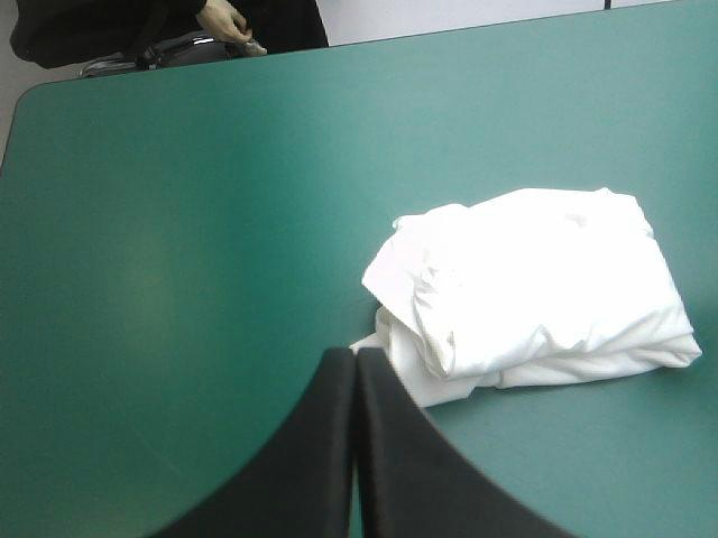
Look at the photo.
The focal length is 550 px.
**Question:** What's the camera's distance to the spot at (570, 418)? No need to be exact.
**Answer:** around 44 centimetres

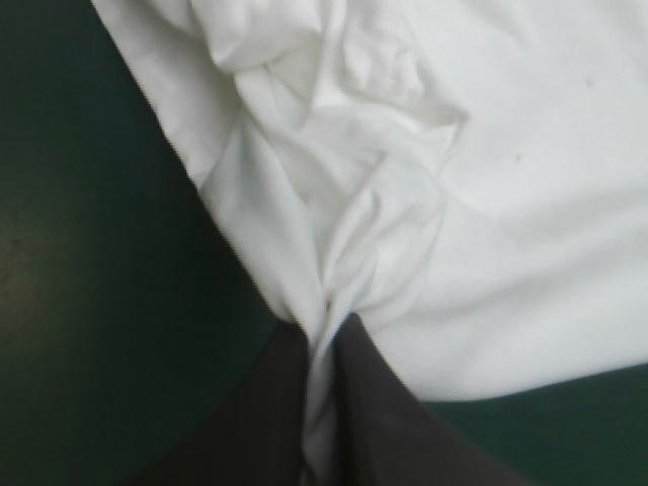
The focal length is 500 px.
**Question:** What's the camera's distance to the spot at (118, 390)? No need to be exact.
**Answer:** around 23 centimetres

